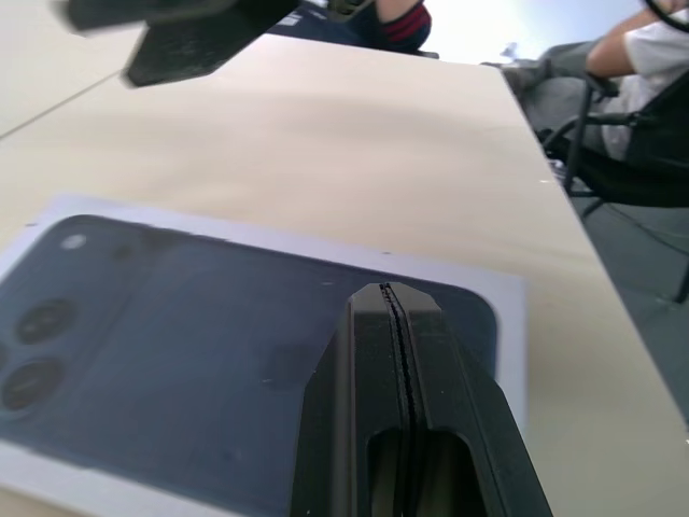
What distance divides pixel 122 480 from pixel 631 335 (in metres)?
0.219

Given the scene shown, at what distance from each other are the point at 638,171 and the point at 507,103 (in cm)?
59.6

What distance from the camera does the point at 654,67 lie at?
0.839 meters

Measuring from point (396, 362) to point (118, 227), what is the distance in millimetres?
193

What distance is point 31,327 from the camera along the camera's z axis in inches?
6.59

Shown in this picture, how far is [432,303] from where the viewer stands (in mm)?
82

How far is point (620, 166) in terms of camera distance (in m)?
0.858

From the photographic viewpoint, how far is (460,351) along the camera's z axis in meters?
0.071

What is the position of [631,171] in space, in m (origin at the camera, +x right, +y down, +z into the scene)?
(0.582, -0.181, 0.853)

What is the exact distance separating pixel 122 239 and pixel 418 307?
0.585ft

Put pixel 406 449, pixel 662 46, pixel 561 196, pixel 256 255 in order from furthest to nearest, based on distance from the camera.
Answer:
pixel 662 46
pixel 561 196
pixel 256 255
pixel 406 449

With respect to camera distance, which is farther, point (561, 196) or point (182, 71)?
point (561, 196)

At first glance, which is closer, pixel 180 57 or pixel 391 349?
pixel 391 349

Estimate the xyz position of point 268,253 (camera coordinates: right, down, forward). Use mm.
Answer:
(-37, -3, 204)

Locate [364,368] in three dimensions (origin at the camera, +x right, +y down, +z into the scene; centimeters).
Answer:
(0.3, 1.6, 6.5)

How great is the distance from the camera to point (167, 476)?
127 mm

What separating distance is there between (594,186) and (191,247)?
2.983ft

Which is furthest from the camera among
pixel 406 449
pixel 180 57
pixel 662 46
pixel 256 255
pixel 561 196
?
pixel 662 46

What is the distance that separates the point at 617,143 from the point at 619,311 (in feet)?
2.672

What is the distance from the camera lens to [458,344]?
7.2 cm

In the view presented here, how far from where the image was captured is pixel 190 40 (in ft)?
0.405

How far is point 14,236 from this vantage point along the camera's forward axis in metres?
0.212
